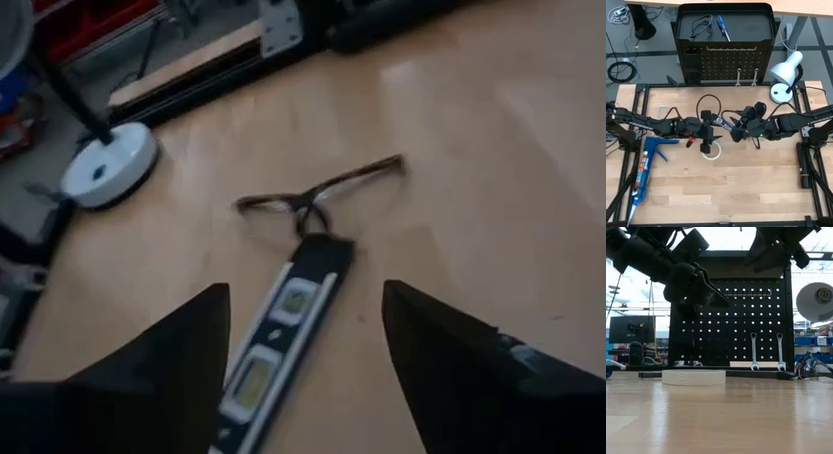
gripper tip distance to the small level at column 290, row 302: 0.165 meters
